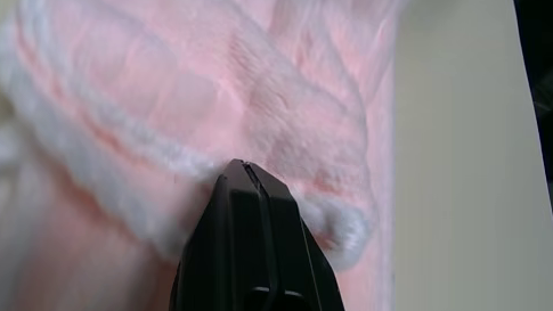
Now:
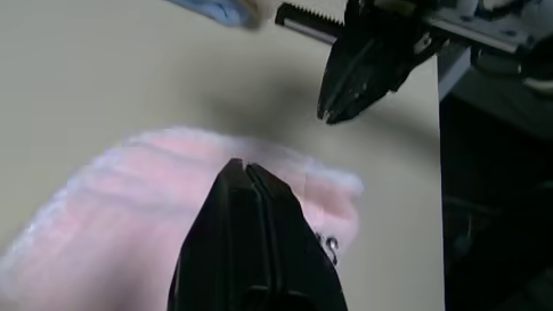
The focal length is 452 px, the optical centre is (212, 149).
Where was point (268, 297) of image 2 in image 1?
on the gripper
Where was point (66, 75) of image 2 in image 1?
out of view
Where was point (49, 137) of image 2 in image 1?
out of view
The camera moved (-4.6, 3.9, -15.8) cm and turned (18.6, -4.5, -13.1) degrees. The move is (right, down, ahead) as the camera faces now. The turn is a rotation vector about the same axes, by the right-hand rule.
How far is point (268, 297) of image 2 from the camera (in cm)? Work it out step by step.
Same point in image 1: it moves with the camera, so can't triangulate
Depth ~ 8.0 cm
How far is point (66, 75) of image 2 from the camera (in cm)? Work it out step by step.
Same point in image 1: out of view, so can't triangulate
Depth ~ 32.9 cm
